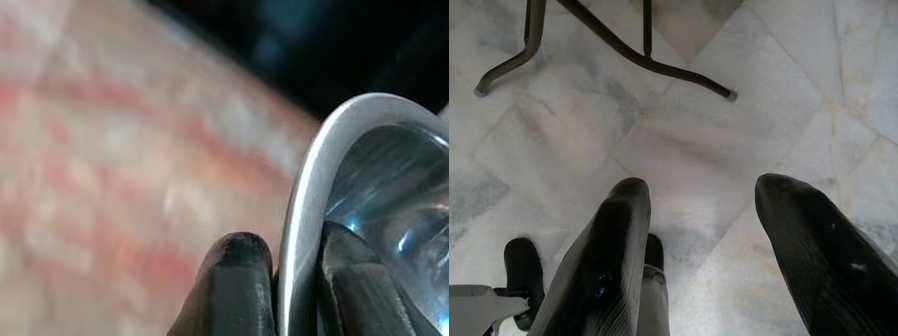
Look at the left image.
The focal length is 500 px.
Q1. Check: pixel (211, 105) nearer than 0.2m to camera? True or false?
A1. False

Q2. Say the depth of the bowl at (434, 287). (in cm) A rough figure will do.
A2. 18

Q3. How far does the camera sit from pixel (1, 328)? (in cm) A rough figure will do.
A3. 20

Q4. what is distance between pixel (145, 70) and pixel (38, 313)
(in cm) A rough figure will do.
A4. 40

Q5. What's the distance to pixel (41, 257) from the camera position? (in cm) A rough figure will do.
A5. 25

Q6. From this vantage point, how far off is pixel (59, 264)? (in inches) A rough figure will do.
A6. 10

